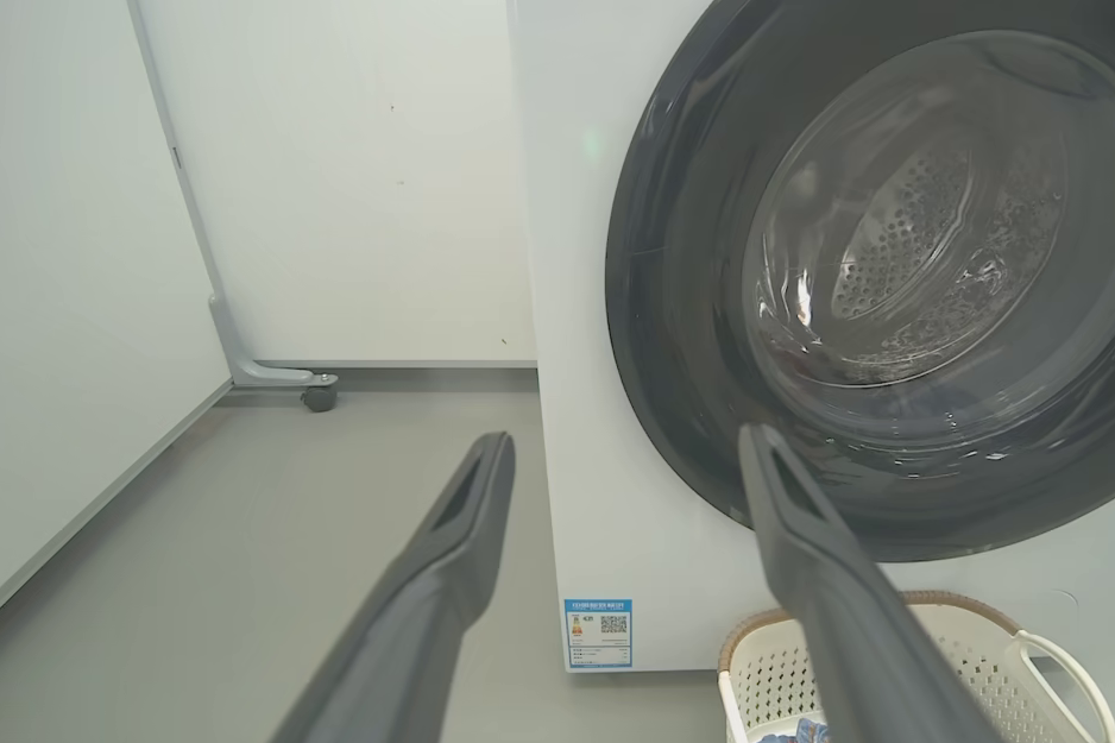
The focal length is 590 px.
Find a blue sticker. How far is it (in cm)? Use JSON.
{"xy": [599, 633], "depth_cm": 58.5}
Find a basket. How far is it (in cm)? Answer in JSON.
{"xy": [769, 696], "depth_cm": 55.6}
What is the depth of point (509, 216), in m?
0.979
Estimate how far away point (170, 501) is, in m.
0.879
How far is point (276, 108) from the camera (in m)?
0.899
